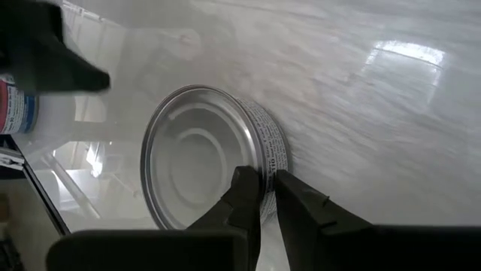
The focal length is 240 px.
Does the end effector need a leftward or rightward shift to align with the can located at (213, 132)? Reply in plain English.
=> Left, that's it.
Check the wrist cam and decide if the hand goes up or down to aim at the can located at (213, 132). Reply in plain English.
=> The answer is up.
